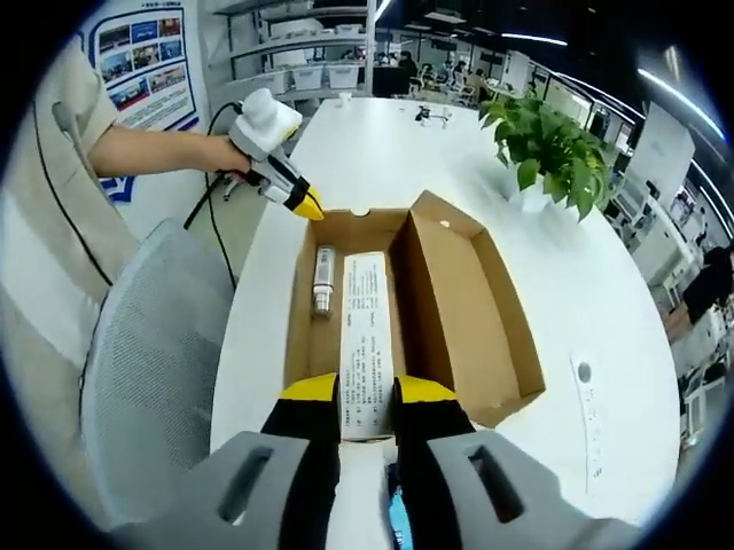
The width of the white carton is 1 inch.
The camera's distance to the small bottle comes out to 13 inches.
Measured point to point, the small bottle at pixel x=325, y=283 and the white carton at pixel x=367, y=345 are 9 inches apart.
